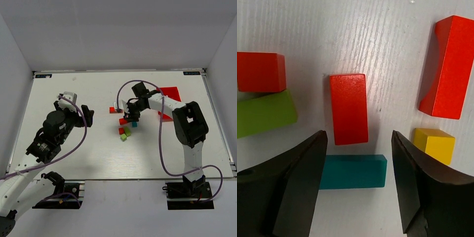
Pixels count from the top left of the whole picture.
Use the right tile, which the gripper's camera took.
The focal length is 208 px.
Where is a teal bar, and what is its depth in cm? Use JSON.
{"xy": [352, 171], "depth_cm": 17.1}
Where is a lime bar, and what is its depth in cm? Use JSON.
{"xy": [256, 114], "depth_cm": 14.6}
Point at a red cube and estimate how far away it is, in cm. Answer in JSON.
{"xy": [259, 71], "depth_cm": 13.0}
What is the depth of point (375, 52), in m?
0.165
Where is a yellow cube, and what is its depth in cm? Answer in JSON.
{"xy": [435, 145], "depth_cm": 16.5}
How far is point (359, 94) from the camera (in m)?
0.146
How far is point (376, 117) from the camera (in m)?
0.176
